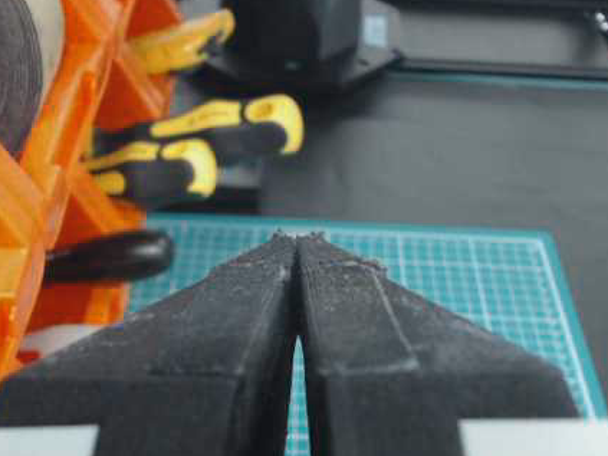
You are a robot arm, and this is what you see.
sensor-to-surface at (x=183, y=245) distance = 23.1 in.
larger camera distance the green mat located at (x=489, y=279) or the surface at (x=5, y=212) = The green mat located at (x=489, y=279).
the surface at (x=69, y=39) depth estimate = 11.7 in.
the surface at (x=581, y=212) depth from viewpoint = 25.4 in.
